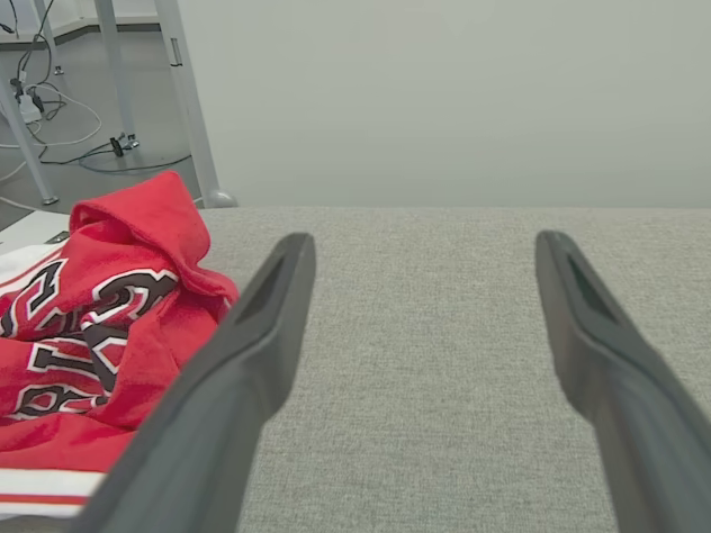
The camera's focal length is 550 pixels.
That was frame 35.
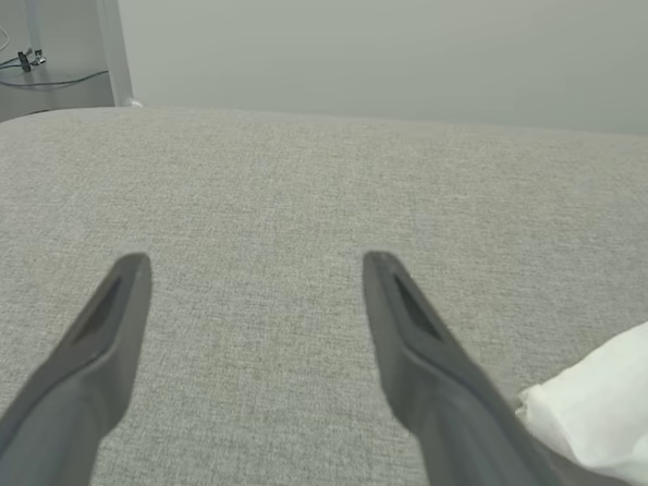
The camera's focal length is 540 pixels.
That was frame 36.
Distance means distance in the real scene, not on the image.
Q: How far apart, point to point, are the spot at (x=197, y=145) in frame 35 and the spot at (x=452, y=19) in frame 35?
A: 37.5 centimeters.
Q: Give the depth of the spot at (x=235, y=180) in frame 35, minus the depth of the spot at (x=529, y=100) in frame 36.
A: 14.1 centimeters.
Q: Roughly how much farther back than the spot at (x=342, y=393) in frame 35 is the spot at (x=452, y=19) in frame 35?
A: 28.4 centimeters.
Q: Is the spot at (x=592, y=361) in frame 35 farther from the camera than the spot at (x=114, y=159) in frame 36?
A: No.
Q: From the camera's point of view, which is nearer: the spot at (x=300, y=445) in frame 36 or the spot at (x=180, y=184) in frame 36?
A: The spot at (x=300, y=445) in frame 36.
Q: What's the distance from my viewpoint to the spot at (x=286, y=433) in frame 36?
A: 18.9 centimeters.
